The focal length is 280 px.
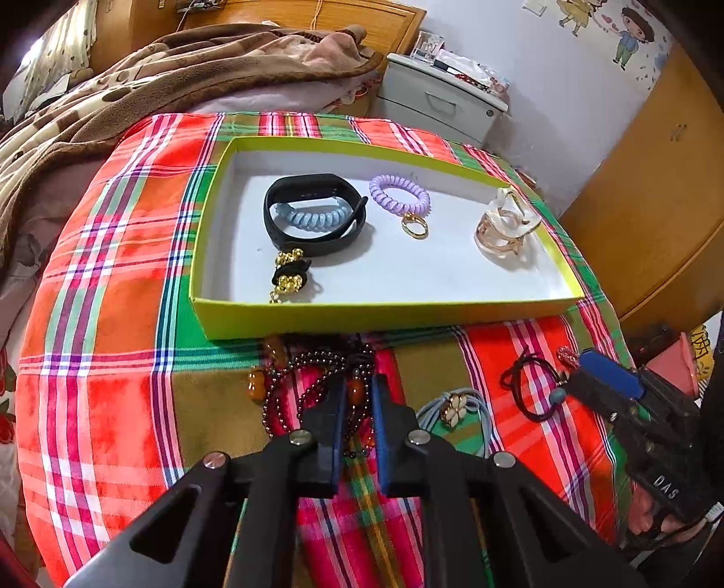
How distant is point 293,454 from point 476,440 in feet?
0.345

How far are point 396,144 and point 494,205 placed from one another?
0.143 metres

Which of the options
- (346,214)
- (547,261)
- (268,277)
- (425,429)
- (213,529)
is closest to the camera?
(213,529)

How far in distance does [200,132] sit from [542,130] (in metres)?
1.380

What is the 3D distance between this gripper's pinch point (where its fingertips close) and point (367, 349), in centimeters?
1.8

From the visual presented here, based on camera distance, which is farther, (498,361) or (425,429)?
(498,361)

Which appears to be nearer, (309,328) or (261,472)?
(261,472)

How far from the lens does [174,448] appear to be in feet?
0.291

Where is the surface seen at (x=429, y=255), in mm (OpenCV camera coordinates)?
(50, -39, 189)

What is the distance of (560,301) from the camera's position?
17.0 cm

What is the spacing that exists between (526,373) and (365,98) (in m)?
0.927

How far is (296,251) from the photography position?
0.459 feet

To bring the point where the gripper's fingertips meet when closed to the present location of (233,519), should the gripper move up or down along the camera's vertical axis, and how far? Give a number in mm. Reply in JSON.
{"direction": "down", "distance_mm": 24}

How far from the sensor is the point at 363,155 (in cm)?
20.4

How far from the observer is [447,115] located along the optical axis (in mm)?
682

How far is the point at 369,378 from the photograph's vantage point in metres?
0.129

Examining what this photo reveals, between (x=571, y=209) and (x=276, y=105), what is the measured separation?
4.562ft

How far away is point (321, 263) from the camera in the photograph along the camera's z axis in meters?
0.159

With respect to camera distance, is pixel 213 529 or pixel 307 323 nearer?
pixel 213 529

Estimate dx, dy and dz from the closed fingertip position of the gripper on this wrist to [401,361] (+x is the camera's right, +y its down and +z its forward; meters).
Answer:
(0.022, -0.009, 0.010)

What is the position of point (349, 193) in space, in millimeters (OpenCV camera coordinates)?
(-6, -77, 170)

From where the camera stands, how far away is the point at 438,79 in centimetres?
59.7

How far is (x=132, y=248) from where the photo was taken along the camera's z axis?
0.129 metres

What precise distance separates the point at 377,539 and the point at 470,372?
4.02 inches

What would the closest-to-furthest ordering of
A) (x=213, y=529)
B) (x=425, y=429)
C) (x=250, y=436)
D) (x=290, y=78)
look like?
(x=213, y=529), (x=250, y=436), (x=425, y=429), (x=290, y=78)

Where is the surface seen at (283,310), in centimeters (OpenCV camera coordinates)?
(-2.9, 0.0, 10.6)

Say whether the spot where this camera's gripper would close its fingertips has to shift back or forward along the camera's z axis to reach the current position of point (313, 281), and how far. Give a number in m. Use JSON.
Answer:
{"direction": "forward", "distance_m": 0.021}
